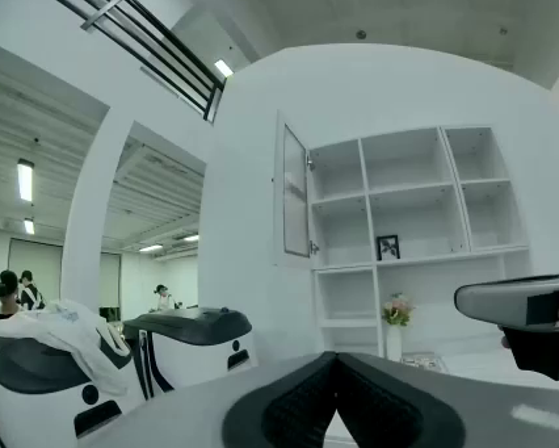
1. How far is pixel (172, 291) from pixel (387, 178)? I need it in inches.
242.7 inches.
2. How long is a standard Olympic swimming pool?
50 metres.
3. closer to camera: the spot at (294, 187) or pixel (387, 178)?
The spot at (294, 187).
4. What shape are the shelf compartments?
Rectangular.
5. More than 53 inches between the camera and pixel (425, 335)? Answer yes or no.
No.
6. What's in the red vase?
Flowers, but the vase is white.
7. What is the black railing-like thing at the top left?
It's a metal railing on an upper level.
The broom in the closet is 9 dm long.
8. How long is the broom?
The broom is 9 dm long.
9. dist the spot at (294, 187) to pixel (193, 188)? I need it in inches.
89.6 inches.
